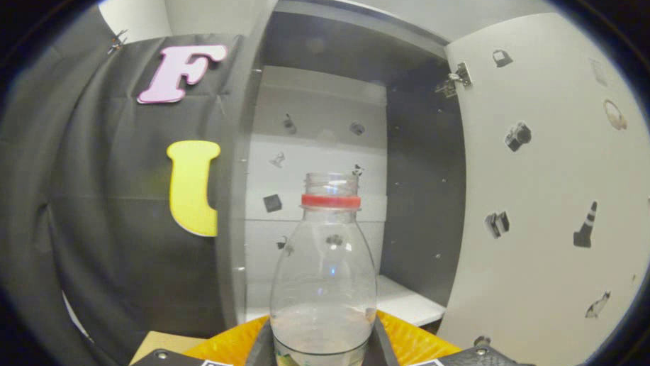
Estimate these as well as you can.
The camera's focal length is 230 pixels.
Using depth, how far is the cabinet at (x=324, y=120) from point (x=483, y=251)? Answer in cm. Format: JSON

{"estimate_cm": 49.7}

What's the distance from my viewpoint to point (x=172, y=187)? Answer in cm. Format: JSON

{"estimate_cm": 55.1}

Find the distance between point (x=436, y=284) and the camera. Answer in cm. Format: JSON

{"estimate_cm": 36.7}

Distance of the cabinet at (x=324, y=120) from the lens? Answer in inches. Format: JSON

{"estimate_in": 22.8}

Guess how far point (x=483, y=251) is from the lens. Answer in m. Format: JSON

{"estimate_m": 0.275}

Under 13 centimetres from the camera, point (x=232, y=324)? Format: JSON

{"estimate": false}

